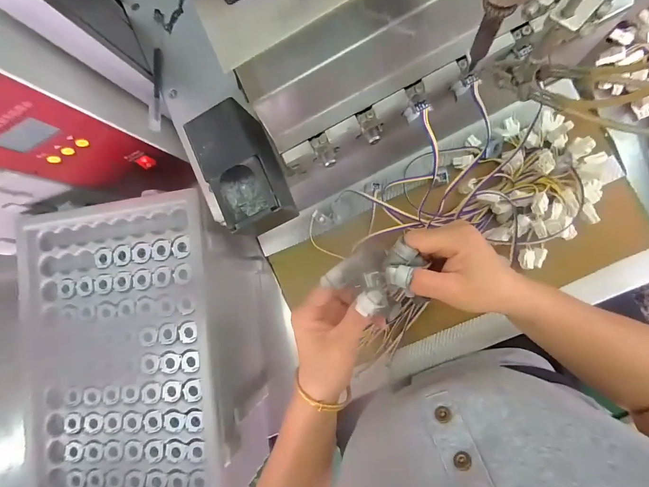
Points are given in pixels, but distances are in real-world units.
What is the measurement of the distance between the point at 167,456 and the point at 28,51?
1.482 ft

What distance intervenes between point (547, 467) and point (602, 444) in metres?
0.04

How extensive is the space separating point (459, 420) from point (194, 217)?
347 mm

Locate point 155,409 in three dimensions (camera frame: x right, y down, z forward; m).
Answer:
(-0.215, 0.210, 0.399)

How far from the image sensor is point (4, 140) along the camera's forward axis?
30.7 cm

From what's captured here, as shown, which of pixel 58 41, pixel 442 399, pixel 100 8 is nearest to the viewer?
pixel 442 399

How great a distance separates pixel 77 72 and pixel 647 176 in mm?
676

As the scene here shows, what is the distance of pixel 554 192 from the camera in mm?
354

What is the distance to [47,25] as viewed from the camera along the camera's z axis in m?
0.27

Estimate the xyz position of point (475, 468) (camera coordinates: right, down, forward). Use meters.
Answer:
(0.100, 0.148, 0.204)

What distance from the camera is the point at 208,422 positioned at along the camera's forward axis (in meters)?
0.37

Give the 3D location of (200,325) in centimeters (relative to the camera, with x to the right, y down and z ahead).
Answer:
(-15.2, 10.0, 38.6)

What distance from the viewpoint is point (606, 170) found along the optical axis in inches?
15.07

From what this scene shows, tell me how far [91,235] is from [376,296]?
0.42 m

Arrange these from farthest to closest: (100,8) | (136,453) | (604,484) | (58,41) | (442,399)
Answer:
(136,453), (100,8), (58,41), (442,399), (604,484)

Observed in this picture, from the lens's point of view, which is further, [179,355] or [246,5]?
[179,355]

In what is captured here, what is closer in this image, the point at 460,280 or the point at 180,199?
the point at 460,280

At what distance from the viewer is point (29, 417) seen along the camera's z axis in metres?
0.43

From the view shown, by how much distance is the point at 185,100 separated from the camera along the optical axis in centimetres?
37.1

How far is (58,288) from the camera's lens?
445mm

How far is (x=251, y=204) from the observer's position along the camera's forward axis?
1.098ft

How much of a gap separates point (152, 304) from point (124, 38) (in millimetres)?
316

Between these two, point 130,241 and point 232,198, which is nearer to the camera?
point 232,198
